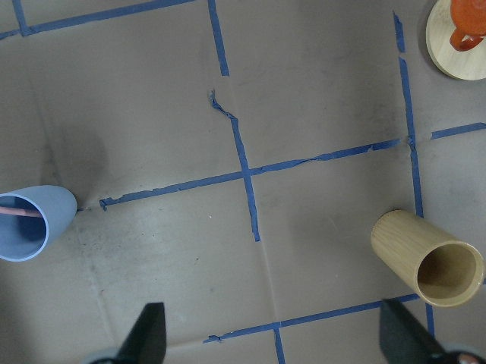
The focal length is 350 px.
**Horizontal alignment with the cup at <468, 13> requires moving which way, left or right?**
Right for the cup at <468, 13>.

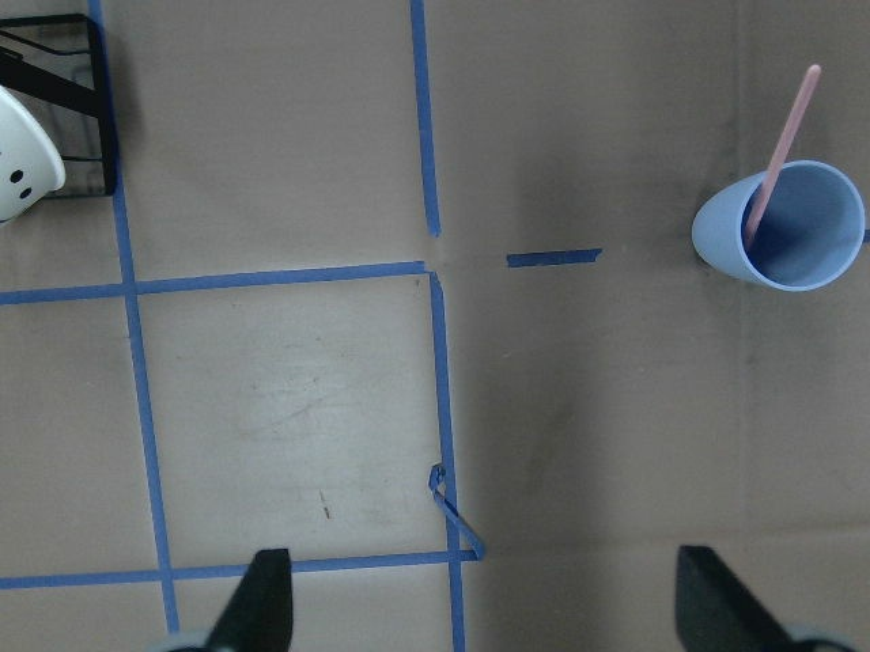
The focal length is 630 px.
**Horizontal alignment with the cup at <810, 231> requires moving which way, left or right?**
Right for the cup at <810, 231>.

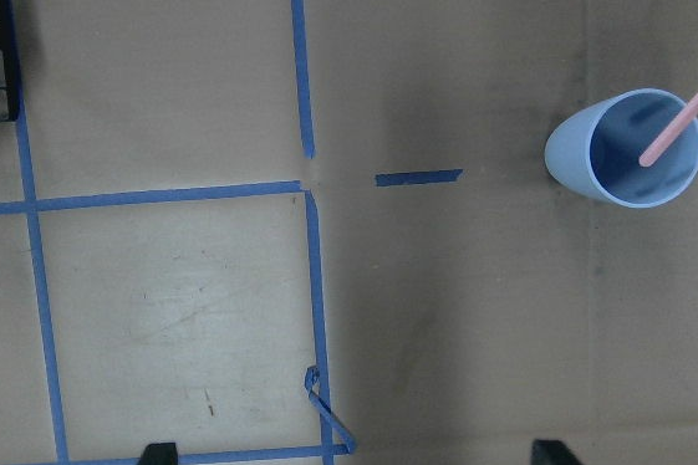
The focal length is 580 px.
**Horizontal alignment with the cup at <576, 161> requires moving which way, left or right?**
Right for the cup at <576, 161>.

